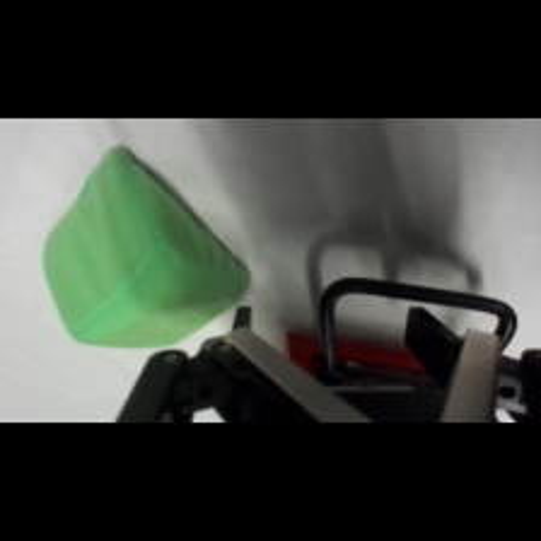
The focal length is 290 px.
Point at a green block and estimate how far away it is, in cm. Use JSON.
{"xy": [129, 266], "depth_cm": 12.7}
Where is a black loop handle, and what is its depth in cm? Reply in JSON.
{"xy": [508, 324], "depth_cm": 14.2}
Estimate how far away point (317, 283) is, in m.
0.178
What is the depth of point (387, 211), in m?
0.155
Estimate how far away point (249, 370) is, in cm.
9.5
